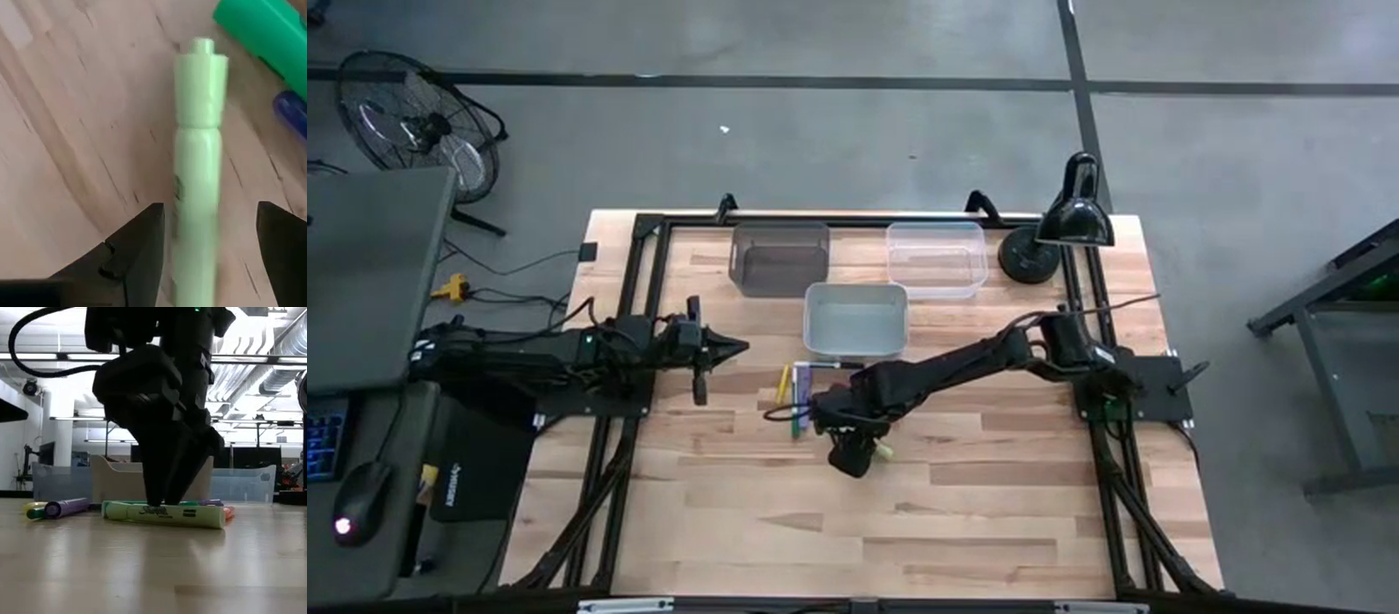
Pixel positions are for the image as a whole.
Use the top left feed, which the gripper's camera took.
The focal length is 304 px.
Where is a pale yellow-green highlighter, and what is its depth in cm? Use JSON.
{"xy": [197, 134], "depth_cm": 9.6}
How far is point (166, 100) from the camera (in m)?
0.114
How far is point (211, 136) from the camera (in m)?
0.097
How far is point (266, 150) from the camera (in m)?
0.114
